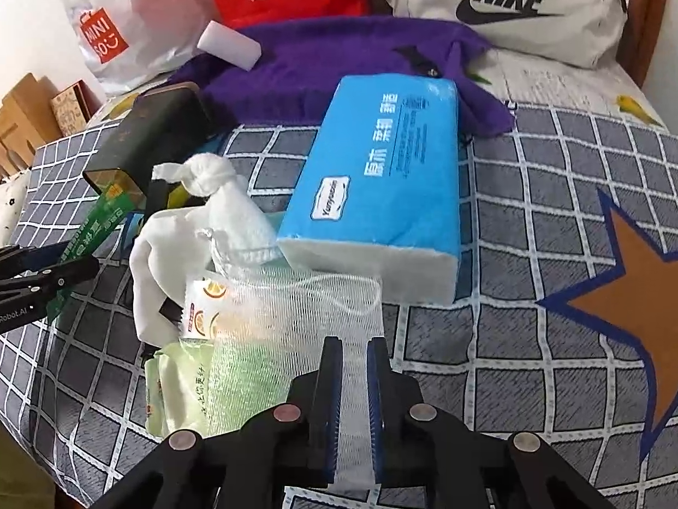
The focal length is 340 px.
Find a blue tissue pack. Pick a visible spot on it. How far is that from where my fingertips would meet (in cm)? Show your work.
Where the fingertips would meet: pixel (356, 354), depth ~ 12.9 cm
Blue tissue pack: pixel (375, 199), depth ~ 15.9 cm
Forward = object depth - fingertip depth = 15.9 - 12.9 = 3.0 cm
Right of the fingertips ~ 0.9 cm
Down from the fingertips ~ -6.6 cm
Total distance = sqrt(forward**2 + right**2 + down**2) = sqrt(3.0**2 + 0.9**2 + (-6.6)**2) = 7.3 cm
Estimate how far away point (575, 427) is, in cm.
12.8
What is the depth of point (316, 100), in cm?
26.4
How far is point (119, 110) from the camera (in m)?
0.412
